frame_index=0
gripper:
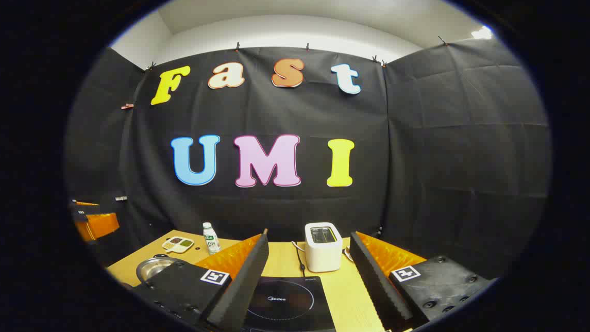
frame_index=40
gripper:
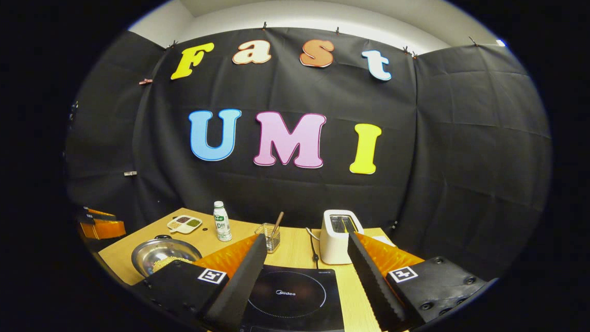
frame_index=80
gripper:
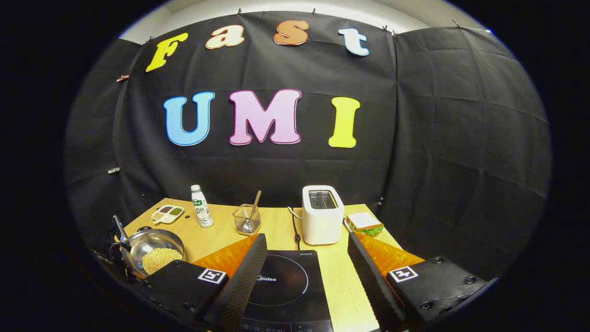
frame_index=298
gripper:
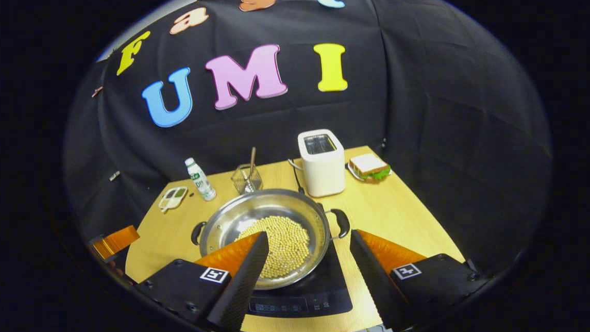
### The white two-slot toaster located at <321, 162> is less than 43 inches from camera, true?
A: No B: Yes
B: Yes

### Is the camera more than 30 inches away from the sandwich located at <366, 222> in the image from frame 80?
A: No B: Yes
A: No

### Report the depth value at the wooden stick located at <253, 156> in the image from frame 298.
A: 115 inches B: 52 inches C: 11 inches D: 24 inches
D: 24 inches

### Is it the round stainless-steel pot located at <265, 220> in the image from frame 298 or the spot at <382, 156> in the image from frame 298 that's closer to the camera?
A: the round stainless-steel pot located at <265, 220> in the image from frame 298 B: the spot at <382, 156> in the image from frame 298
A: the round stainless-steel pot located at <265, 220> in the image from frame 298

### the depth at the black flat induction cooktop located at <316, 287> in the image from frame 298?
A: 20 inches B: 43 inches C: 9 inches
C: 9 inches

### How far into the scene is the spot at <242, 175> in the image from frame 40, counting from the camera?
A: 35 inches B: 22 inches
A: 35 inches

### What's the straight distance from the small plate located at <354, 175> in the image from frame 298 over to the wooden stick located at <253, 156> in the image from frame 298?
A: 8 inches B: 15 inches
B: 15 inches

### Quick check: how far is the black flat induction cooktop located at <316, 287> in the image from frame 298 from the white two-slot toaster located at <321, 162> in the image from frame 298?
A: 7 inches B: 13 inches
B: 13 inches

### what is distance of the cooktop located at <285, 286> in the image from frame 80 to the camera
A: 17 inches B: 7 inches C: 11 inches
C: 11 inches

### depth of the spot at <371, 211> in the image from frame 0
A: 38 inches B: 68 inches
A: 38 inches

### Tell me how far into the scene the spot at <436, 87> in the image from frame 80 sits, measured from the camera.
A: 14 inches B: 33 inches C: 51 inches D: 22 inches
D: 22 inches

